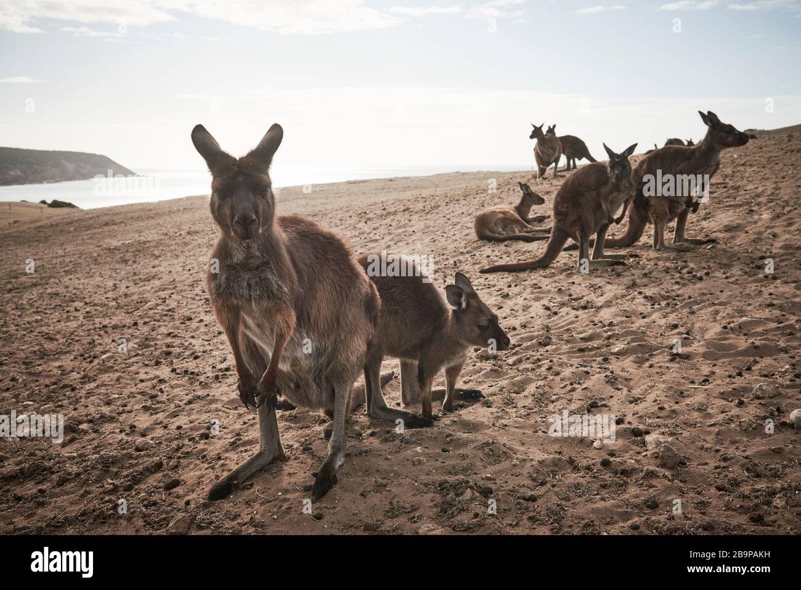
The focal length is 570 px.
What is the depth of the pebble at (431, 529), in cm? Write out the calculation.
Opposite edges: (417, 531), (445, 531)
Real size ~ 14.6 cm
Size in the image = 445 - 417 = 28 px
Distance from the camera = focal length * real size / size in the image = 570 * 14.6 / 28 = 297.2 cm
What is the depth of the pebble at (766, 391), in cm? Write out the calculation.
Opposite edges: (751, 392), (777, 390)
Real size ~ 18.0 cm
Size in the image = sqrt((777 - 751)**2 + (392 - 390)**2) = 26 px
Distance from the camera = focal length * real size / size in the image = 570 * 18.0 / 26 = 394.6 cm
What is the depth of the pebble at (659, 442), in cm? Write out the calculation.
Opposite edges: (645, 443), (671, 438)
Real size ~ 16.3 cm
Size in the image = sqrt((671 - 645)**2 + (443 - 438)**2) = 26 px
Distance from the camera = focal length * real size / size in the image = 570 * 16.3 / 26 = 357.3 cm
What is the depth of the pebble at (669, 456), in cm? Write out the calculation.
Opposite edges: (658, 458), (683, 458)
Real size ~ 14.9 cm
Size in the image = 683 - 658 = 25 px
Distance from the camera = focal length * real size / size in the image = 570 * 14.9 / 25 = 339.7 cm
